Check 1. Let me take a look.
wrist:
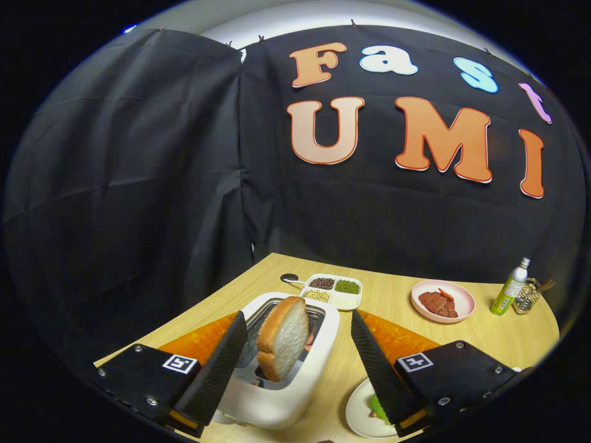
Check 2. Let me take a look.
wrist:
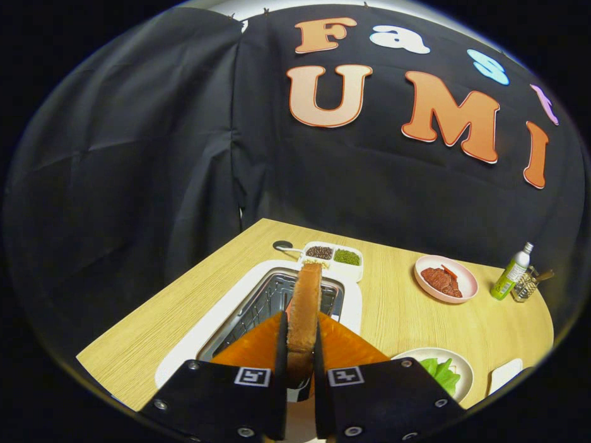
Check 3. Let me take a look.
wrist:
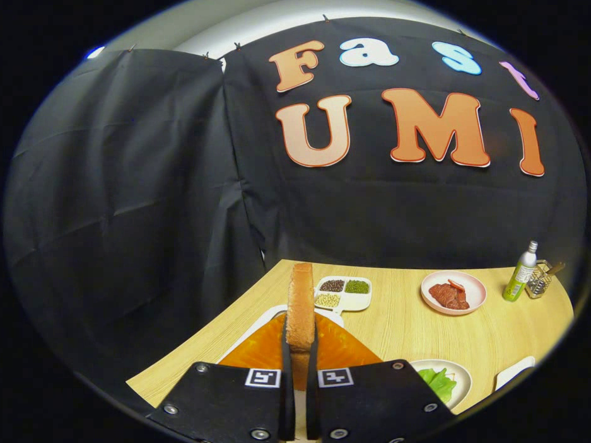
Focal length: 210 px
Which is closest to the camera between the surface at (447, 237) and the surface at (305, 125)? The surface at (447, 237) is closer.
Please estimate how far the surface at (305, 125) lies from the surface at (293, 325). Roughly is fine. ~85 centimetres
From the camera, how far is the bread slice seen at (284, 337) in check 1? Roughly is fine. About 14 centimetres from the camera.
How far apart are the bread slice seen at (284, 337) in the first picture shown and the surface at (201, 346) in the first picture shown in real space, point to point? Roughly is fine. My estimate is 7 centimetres.
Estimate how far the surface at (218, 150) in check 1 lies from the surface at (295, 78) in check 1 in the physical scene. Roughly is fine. That's roughly 54 centimetres.
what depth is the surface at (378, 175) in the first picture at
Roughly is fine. Its depth is about 69 centimetres.
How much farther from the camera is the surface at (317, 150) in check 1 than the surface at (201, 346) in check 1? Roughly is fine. The gap is 71 centimetres.
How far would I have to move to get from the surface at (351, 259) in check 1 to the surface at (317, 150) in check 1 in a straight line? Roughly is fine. Looks like 53 centimetres.
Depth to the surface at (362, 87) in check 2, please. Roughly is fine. 55 centimetres.
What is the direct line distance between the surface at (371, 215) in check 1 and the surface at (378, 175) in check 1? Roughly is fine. Roughly 17 centimetres in a straight line.
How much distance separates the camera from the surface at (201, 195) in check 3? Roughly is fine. Close to 79 centimetres.
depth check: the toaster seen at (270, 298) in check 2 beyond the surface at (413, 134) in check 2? nope
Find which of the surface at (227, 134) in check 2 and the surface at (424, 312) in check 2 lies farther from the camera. Farther: the surface at (227, 134) in check 2
